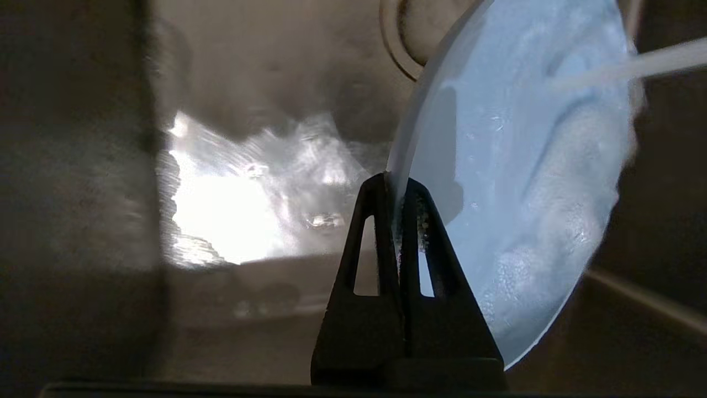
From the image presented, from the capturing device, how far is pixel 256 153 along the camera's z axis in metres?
0.312

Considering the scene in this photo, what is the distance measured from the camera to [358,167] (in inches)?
13.70

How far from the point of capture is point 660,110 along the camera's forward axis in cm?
37.0

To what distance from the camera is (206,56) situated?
0.279m

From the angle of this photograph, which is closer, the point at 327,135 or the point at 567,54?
the point at 567,54

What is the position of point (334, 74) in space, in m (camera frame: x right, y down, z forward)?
(-0.018, -0.116, 0.319)

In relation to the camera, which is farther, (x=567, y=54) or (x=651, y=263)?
(x=651, y=263)

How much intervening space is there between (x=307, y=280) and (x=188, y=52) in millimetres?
222

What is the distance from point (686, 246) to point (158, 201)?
0.498 meters

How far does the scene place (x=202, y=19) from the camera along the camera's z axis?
271mm

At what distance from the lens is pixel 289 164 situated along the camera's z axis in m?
0.325

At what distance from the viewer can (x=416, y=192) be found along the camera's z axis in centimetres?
11.7

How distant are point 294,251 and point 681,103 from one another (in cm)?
41.0

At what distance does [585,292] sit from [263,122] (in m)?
0.415

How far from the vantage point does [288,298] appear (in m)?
0.349

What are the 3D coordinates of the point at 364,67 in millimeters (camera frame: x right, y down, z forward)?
(9, -125, 325)

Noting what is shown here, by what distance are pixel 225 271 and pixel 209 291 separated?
2.2 centimetres

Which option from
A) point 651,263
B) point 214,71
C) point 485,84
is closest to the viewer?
point 485,84

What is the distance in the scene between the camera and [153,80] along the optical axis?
268 millimetres

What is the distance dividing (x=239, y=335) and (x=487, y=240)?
0.238m

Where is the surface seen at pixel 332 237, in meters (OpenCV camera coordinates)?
(-0.022, 0.033, 0.355)

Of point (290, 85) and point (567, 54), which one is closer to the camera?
point (567, 54)

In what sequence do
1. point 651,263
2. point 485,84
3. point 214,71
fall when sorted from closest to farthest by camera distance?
1. point 485,84
2. point 214,71
3. point 651,263
